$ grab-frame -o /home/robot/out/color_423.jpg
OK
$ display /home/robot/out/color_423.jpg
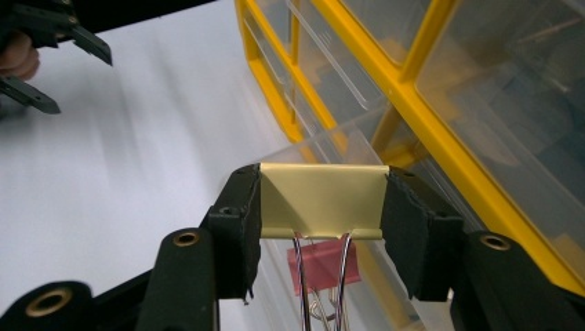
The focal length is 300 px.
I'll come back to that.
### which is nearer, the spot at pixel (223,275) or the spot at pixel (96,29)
spot at pixel (223,275)

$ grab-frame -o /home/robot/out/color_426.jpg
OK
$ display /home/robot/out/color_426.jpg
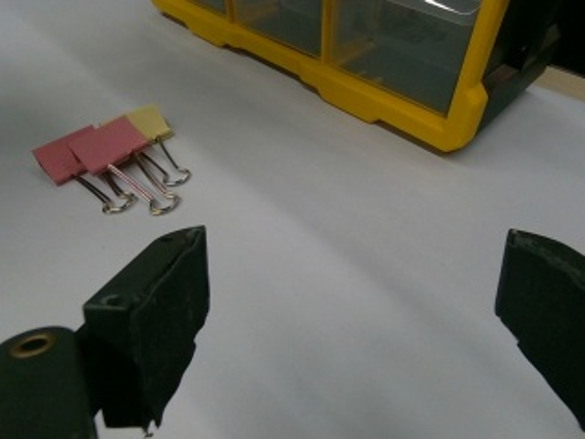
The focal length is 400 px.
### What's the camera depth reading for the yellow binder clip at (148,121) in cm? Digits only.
29.7

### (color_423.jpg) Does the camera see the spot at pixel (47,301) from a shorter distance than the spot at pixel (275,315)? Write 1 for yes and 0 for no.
1

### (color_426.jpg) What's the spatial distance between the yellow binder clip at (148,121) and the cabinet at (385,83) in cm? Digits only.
17.8

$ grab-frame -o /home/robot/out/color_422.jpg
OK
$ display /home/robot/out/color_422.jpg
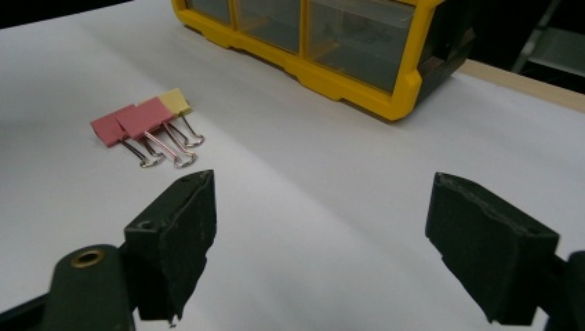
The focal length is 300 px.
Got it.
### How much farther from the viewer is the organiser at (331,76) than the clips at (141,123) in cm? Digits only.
4.7

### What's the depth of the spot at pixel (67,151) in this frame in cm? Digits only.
27.4

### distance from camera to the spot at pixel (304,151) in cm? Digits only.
27.0

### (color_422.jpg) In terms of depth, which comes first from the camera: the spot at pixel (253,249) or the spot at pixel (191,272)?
spot at pixel (191,272)

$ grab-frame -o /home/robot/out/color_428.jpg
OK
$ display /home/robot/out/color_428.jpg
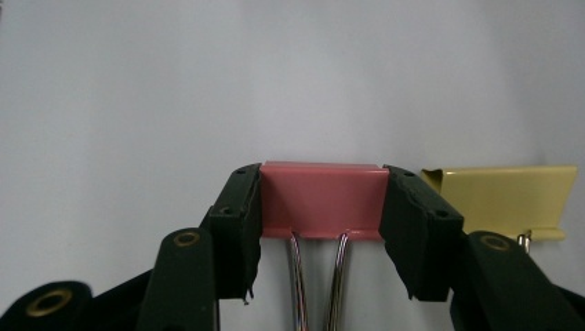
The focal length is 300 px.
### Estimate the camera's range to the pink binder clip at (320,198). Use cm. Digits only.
8.9

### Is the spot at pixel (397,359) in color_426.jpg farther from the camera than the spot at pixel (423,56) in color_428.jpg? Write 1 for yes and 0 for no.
1

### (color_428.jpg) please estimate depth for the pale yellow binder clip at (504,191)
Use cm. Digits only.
8.4

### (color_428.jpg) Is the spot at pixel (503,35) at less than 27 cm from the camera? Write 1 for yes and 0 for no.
1

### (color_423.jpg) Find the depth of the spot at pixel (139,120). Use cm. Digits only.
40.0

